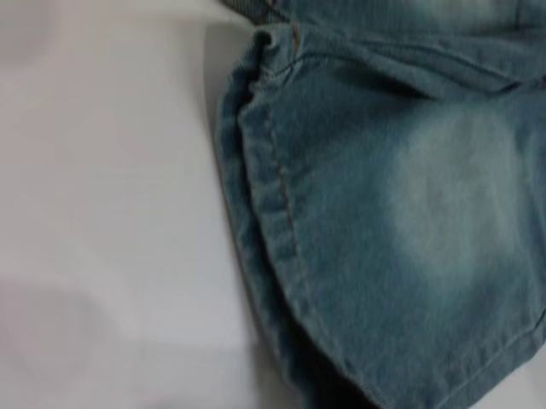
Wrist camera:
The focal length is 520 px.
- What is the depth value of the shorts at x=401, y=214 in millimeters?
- about 221 mm
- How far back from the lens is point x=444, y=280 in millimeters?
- about 240 mm
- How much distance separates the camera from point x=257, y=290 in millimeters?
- about 159 mm
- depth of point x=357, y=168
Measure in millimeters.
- about 200 mm
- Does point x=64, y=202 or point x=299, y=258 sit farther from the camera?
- point x=299, y=258
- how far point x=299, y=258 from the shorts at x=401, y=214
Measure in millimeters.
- about 69 mm
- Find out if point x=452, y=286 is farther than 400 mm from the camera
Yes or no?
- no
